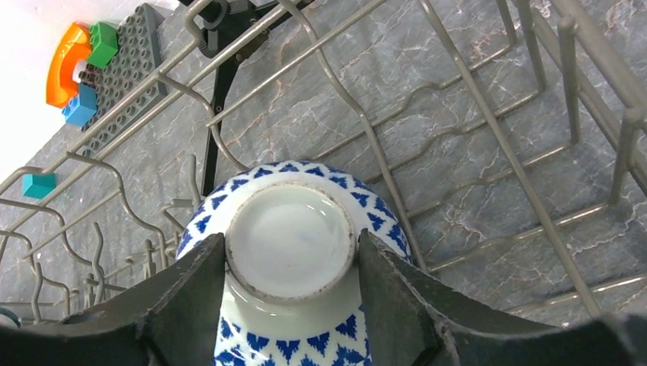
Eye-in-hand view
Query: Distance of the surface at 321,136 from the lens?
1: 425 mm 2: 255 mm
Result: 2
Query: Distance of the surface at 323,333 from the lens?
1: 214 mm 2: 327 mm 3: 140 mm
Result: 3
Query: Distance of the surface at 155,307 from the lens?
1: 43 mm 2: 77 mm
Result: 2
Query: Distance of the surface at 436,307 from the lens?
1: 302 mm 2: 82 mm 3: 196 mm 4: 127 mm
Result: 2
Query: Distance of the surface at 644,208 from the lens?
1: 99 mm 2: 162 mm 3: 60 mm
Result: 2
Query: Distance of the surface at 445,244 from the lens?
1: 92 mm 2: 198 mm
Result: 2
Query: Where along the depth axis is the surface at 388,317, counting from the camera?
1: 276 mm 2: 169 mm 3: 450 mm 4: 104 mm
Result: 4
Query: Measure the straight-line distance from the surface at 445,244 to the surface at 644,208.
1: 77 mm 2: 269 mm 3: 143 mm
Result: 1
